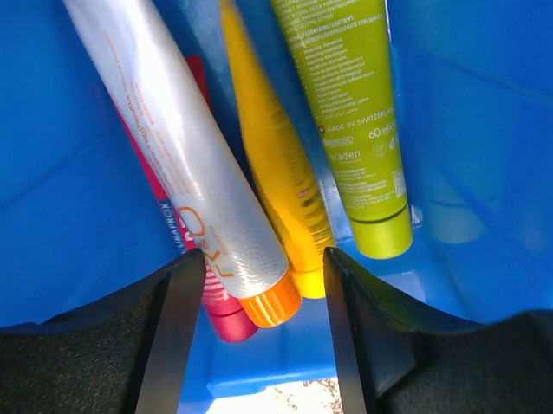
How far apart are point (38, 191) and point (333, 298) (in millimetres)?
107

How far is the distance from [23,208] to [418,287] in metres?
0.187

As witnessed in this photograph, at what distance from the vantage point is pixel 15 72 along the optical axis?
0.357 feet

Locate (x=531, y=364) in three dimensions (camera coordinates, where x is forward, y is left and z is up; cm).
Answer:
(3.3, -2.5, -1.6)

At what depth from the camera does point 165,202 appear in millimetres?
166

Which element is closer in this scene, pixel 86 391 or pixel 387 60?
pixel 86 391

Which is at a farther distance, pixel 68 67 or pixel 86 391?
pixel 68 67

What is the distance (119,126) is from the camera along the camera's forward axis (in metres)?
0.156

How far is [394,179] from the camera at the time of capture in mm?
145

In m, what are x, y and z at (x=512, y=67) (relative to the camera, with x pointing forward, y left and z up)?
(0.078, -0.055, 0.032)

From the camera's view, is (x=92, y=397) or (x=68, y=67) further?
(x=68, y=67)

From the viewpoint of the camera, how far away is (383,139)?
137mm

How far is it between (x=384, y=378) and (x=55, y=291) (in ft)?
0.340

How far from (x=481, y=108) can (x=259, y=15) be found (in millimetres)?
91

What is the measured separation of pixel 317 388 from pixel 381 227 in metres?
0.187

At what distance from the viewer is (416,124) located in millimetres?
136

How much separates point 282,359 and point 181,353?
86 millimetres

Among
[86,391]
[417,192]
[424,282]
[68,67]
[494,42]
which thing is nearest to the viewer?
[86,391]

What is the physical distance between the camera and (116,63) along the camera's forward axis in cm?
11.2

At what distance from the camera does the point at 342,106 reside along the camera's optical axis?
0.437 feet

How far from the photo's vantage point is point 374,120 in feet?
0.439

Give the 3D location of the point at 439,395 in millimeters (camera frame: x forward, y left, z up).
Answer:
(51, -25, -29)

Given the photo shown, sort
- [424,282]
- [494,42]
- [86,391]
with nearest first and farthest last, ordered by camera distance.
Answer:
1. [86,391]
2. [494,42]
3. [424,282]
